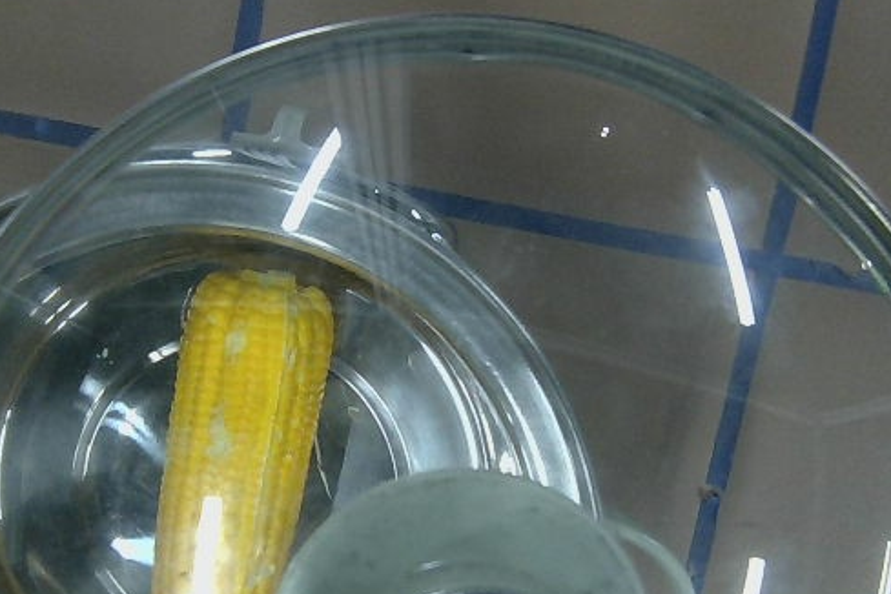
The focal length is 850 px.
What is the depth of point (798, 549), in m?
0.393
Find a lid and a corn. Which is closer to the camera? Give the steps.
Lid: at (800, 492), depth ~ 39.0 cm
Corn: at (237, 511), depth ~ 28.5 cm
Compare the depths: 28.5 < 39.0
Closer: corn
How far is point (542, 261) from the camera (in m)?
0.371
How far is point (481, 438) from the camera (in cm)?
29.1
